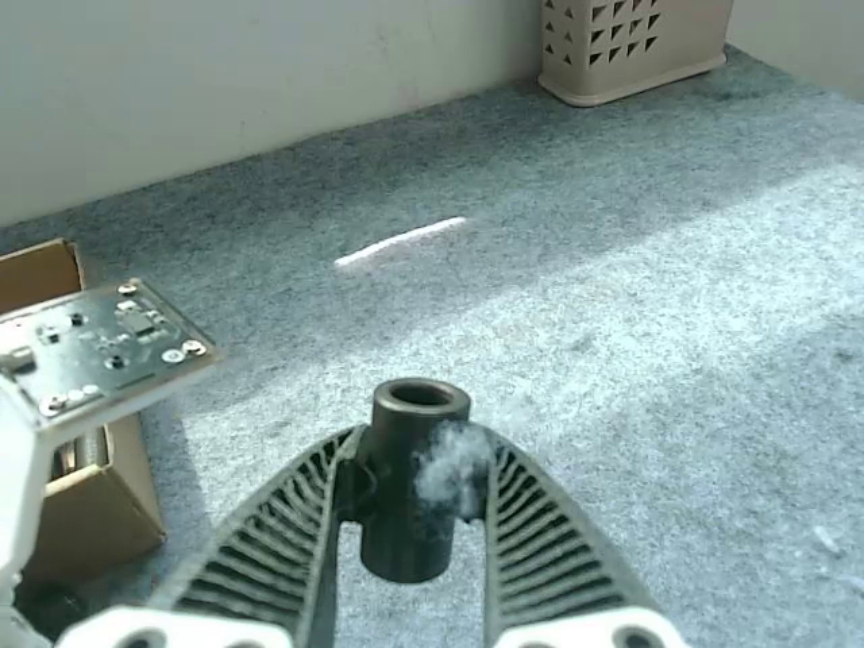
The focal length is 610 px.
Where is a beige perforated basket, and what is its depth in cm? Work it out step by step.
Position in the image: (635, 41)
Edge pixels: (542, 53), (722, 53)
Size in the image = 722 - 542 = 180 px
True size ~ 14.1 cm
Distance = focal length * true size / size in the image = 610 * 14.1 / 180 = 47.8 cm
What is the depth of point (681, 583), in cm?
20.7
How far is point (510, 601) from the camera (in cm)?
8.0
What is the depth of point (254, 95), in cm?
42.2
